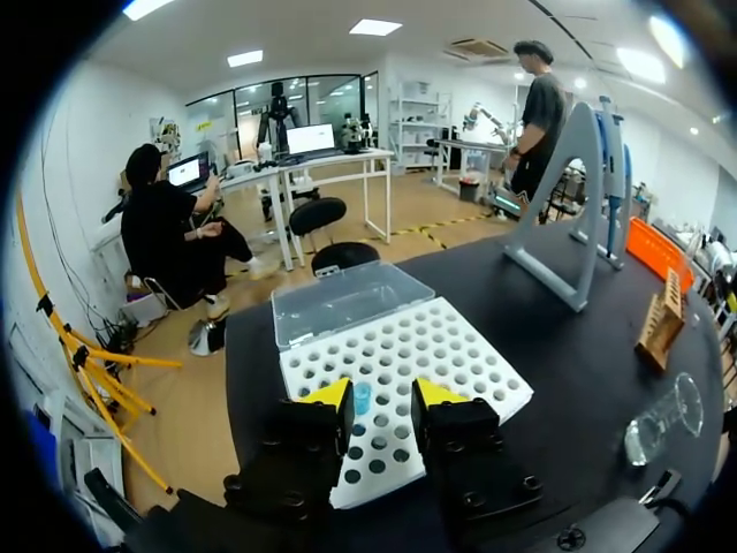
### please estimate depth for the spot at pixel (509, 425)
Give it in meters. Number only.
0.160

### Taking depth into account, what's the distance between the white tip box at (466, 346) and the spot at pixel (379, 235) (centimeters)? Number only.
198.5

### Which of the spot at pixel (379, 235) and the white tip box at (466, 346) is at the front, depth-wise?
white tip box at (466, 346)

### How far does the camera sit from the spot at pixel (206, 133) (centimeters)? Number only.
334.0

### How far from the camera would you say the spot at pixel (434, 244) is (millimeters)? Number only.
1974

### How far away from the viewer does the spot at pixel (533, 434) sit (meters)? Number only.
0.149

